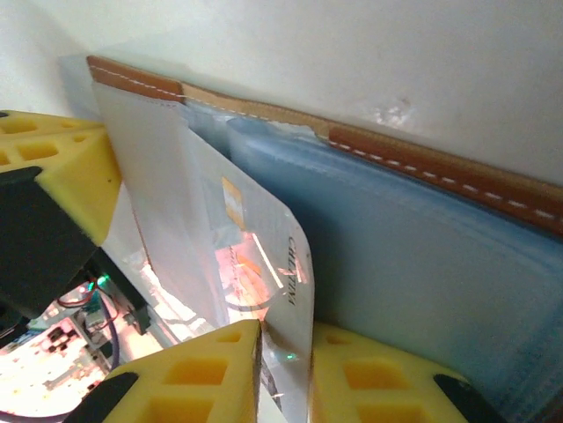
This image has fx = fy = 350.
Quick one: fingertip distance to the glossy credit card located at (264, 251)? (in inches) about 1.1 in
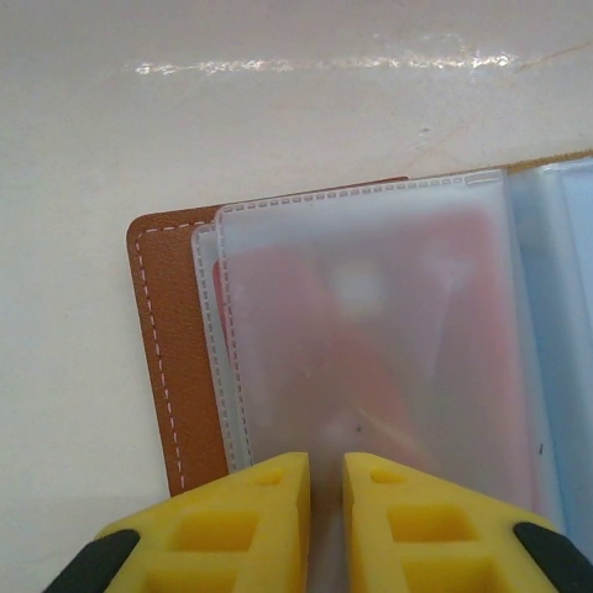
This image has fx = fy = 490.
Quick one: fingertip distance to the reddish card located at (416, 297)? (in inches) about 1.5 in
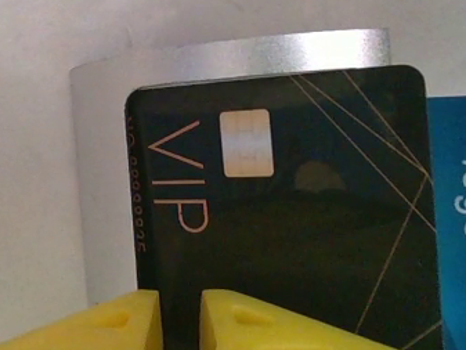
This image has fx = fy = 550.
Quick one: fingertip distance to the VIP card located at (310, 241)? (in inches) about 1.0 in
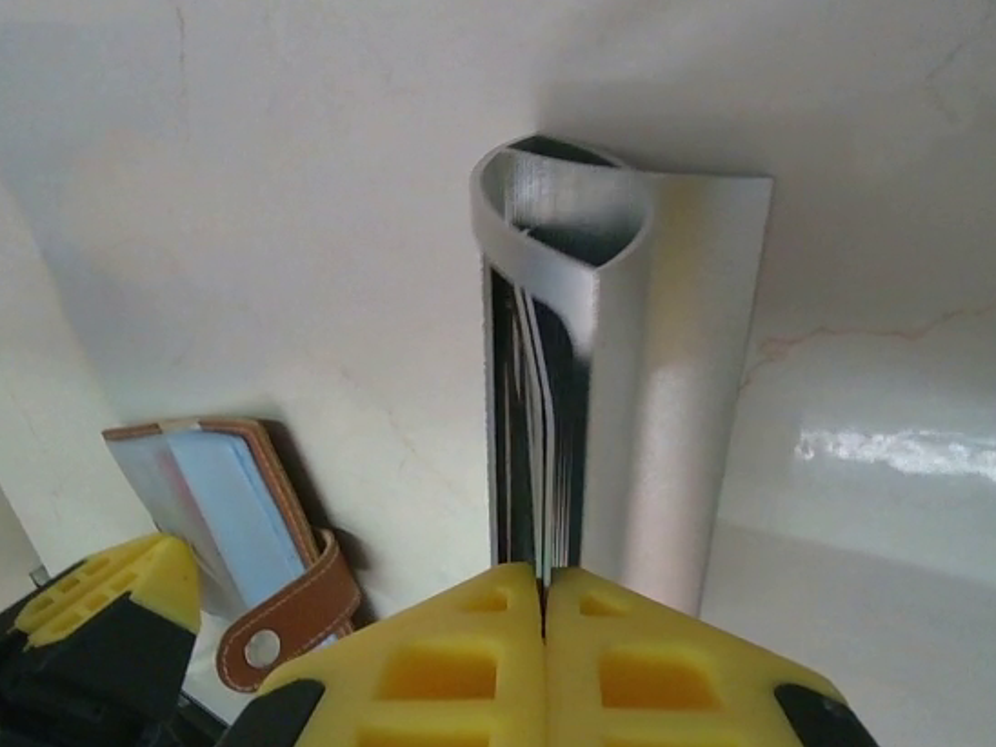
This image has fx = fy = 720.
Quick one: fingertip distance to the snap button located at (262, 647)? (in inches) about 5.8 in
